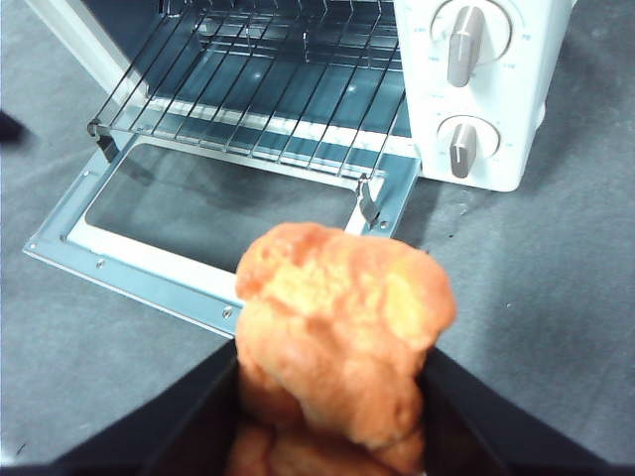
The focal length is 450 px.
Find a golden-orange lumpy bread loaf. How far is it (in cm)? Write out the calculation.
Location: (343, 328)
Endpoints: (236, 347), (425, 358)
Apparent size = sqrt((425 - 236)^2 + (358 - 347)^2) = 189 px
Real size ≈ 4.3 cm
Distance = focal length * real size / apparent size = 450 * 4.3 / 189 = 10.2 cm
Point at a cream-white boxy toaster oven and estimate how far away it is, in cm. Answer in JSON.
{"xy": [506, 109], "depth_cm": 24.2}
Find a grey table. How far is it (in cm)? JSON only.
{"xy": [537, 297], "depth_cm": 29.3}
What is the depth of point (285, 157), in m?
0.38
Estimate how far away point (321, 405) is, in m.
0.09
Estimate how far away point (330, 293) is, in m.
0.10
